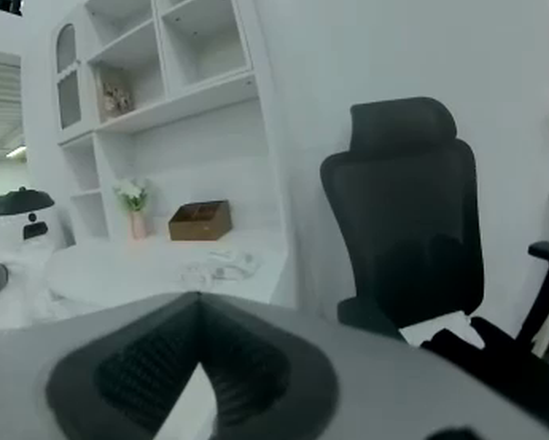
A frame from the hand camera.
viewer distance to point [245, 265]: 55.8 cm
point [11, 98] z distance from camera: 149.8 cm
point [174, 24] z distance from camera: 61.8 cm
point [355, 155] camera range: 70.2 cm
